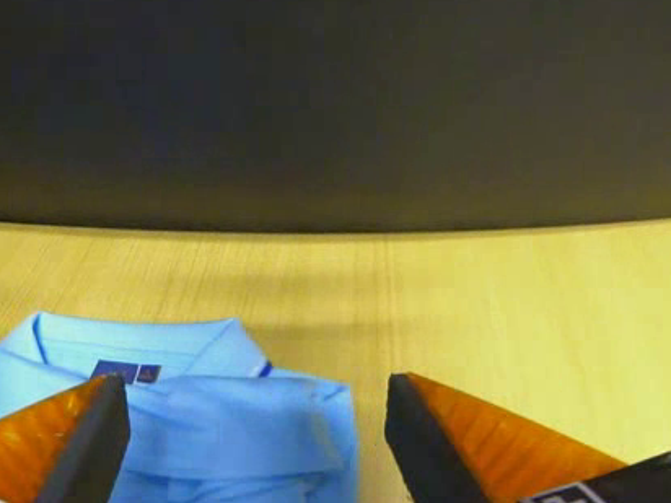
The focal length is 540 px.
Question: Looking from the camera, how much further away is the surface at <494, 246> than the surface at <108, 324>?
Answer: Just about 51mm.

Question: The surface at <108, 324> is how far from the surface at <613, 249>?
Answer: It comes to 357mm.

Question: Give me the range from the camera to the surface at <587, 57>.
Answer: I'd say 220mm.

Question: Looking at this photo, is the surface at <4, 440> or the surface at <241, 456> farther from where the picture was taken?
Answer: The surface at <241, 456>.

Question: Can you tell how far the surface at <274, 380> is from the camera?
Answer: 271mm from the camera.

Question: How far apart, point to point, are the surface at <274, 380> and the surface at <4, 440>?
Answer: That's roughly 177mm.

